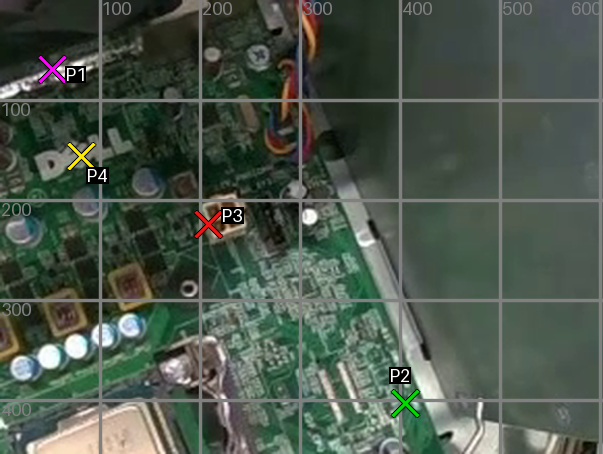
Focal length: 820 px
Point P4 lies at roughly 23 cm from the camera.
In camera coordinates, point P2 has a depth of 23 cm.
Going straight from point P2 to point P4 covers 11 cm.
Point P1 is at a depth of 23 cm.
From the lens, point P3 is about 22 cm away.
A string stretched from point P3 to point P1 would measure 6 cm.
